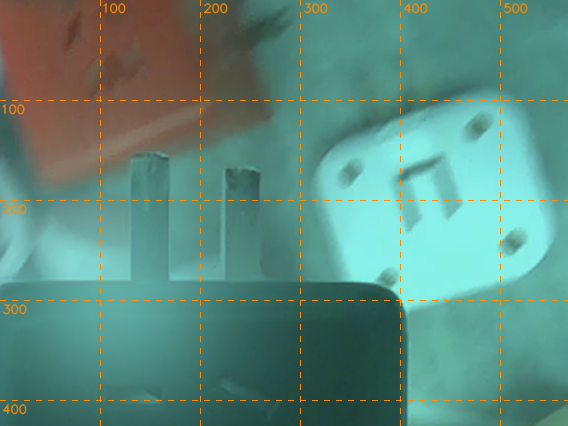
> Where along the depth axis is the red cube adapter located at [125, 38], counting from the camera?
About 222 millimeters.
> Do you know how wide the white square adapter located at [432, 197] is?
About 66 millimeters.
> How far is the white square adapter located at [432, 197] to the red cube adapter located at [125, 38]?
About 101 millimeters.
